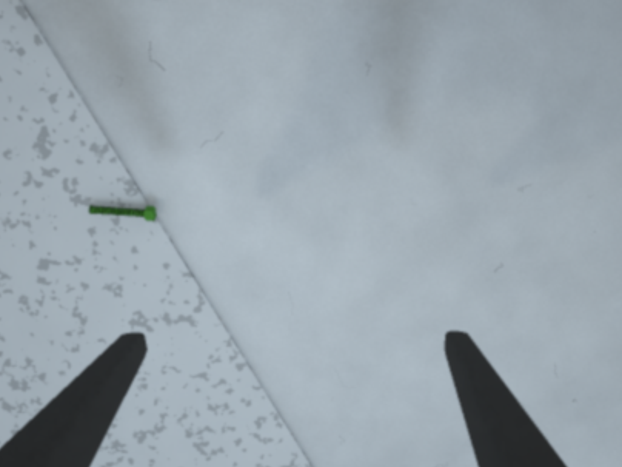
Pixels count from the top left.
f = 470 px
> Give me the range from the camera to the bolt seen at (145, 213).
Approximately 16 cm
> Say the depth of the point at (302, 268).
Approximately 17 cm
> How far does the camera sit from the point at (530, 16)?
Approximately 15 cm
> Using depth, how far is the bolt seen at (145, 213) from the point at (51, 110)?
Approximately 4 cm
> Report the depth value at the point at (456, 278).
Approximately 17 cm
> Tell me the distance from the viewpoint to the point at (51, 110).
Approximately 15 cm
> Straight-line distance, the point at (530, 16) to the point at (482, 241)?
Approximately 8 cm
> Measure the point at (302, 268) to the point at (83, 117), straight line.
Approximately 9 cm
